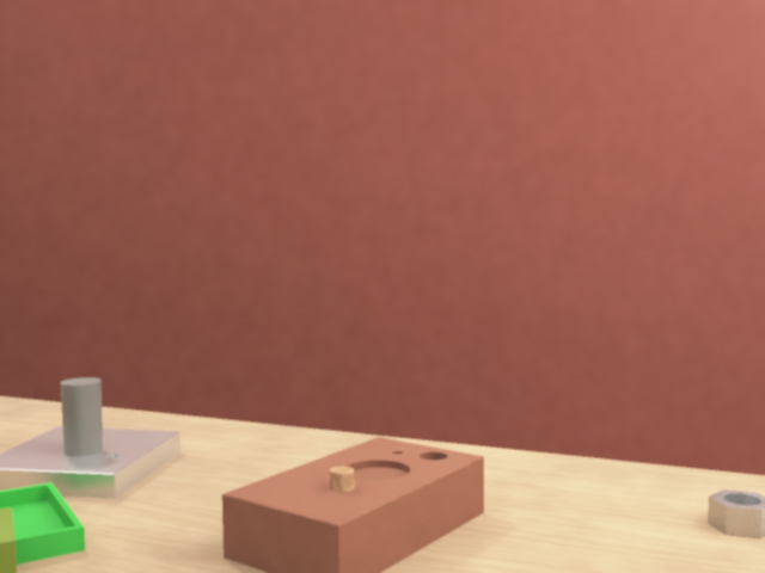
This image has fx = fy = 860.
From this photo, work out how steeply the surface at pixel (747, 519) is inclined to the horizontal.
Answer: 90°
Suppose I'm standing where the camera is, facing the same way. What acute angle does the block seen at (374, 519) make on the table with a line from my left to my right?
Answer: 54°
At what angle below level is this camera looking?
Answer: 5°
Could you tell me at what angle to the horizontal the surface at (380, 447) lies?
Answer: 0°
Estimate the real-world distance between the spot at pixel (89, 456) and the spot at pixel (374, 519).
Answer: 20.7 cm
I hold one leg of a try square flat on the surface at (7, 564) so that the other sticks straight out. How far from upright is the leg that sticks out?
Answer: 90°
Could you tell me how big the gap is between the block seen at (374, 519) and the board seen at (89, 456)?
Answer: 10.4 cm
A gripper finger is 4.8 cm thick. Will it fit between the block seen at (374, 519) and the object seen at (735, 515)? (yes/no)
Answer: yes
